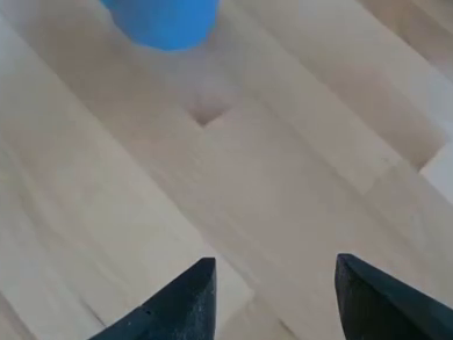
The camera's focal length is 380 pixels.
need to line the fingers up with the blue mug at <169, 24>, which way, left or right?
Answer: left
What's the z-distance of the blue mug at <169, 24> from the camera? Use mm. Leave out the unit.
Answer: 239
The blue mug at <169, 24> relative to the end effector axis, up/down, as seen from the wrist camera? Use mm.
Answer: 82 up
